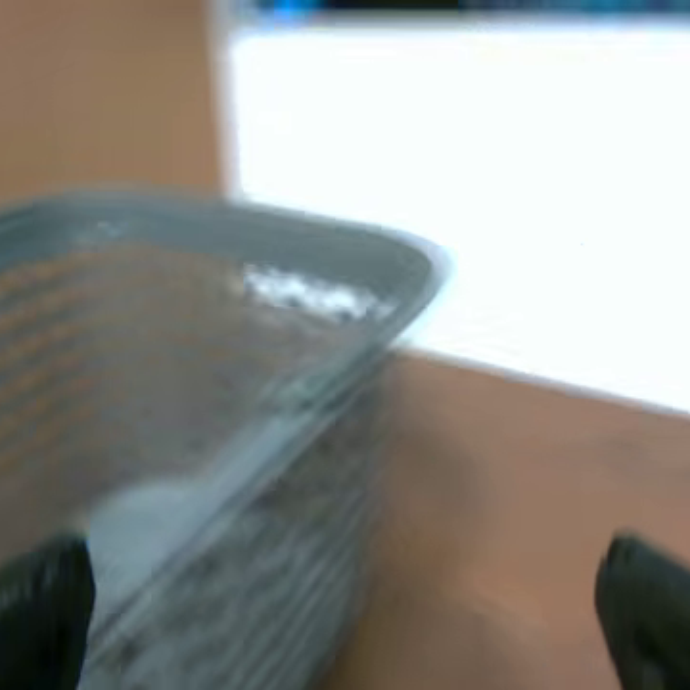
the grey plastic lattice basket seen at (91, 363) horizontal side vs hand = left
jaw tips to the grey plastic lattice basket seen at (91, 363) forward along the gripper's pointing direction (cm) = 33.8
